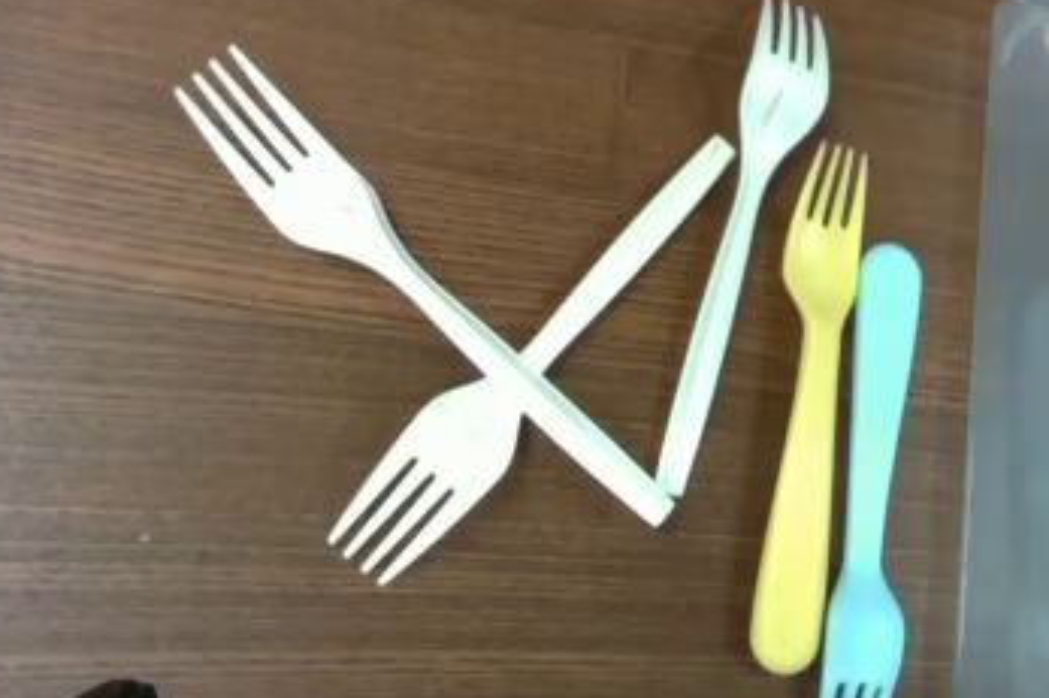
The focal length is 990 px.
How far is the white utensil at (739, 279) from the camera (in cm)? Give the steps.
Real size ≈ 14.4 cm
Endpoints: (701, 441), (804, 12)
Size in pixels = sqrt((804 - 701)^2 + (441 - 12)^2) = 441 px
Depth = focal length * real size / size in pixels = 990 * 14.4 / 441 = 32.3 cm
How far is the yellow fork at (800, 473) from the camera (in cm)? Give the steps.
Real size ≈ 16.4 cm
Endpoints: (780, 672), (833, 149)
Size in pixels = sqrt((833 - 780)^2 + (672 - 149)^2) = 526 px
Depth = focal length * real size / size in pixels = 990 * 16.4 / 526 = 30.9 cm
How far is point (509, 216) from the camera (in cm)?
28.5
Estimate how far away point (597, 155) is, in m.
0.296
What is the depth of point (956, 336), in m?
0.321
